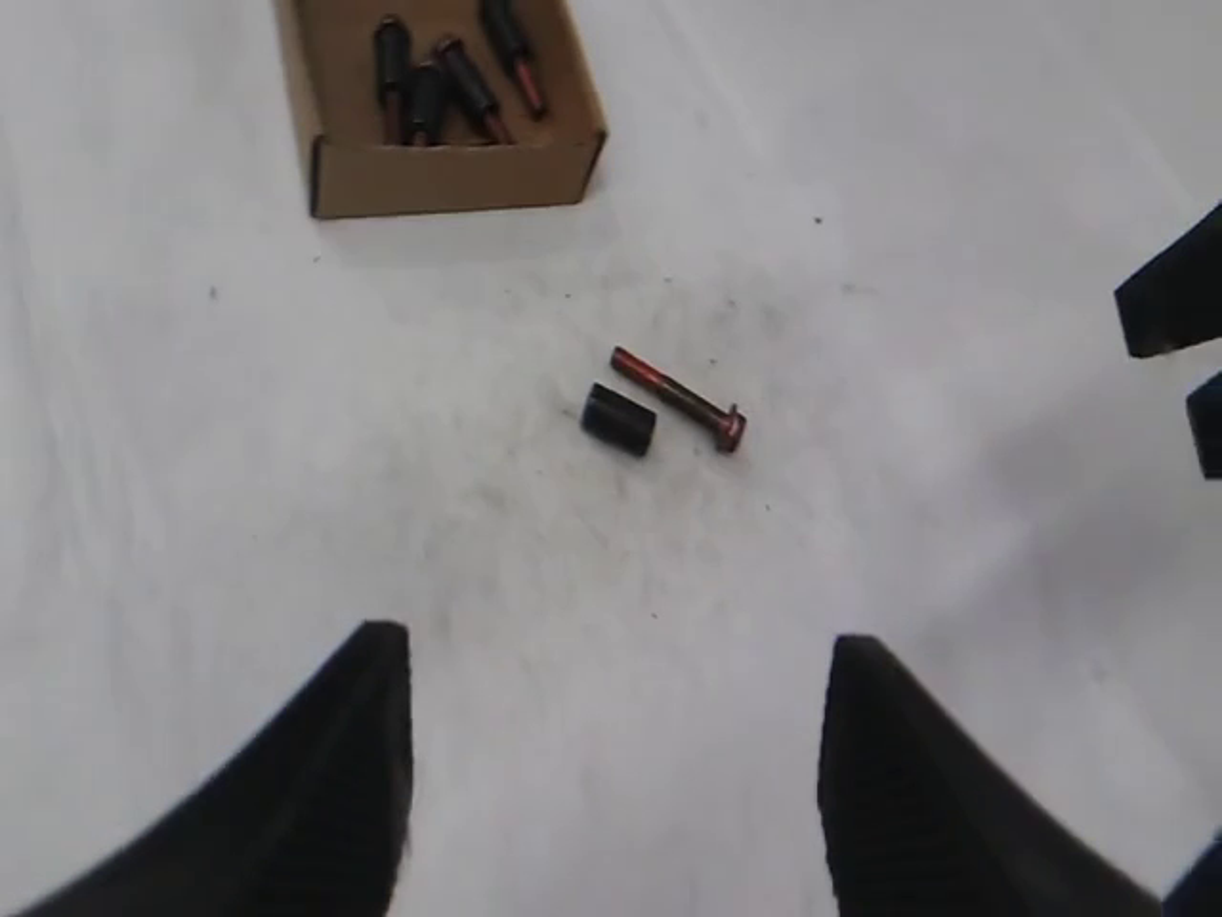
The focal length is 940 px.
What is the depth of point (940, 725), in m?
0.10
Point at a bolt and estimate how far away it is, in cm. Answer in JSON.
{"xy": [678, 400], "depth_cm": 37.9}
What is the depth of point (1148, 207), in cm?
57.4
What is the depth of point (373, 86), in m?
0.43
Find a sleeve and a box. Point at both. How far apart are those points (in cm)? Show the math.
Sleeve: at (621, 419), depth: about 35.7 cm
Box: at (461, 172), depth: about 38.5 cm
Gap across the image: about 12.0 cm
Depth gap = 38.5 - 35.7 = 2.8 cm
Straight-line distance = sqrt(gap across the image^2 + depth gap^2) = sqrt(12.0^2 + 2.8^2) = 12.3 cm
